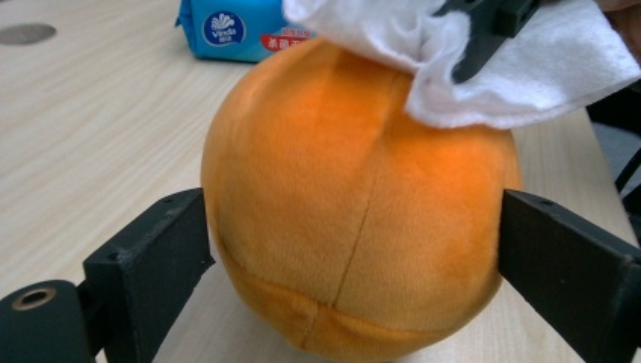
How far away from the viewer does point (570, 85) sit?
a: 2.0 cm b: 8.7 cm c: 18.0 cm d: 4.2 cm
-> b
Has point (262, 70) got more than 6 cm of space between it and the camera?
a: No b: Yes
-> b
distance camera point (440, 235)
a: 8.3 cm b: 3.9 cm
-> a
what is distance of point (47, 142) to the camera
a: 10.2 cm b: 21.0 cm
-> b
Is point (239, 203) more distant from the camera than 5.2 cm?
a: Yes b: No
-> a
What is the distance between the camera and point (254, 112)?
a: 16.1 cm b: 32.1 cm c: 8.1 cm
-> c
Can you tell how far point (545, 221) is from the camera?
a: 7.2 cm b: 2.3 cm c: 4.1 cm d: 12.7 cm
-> a
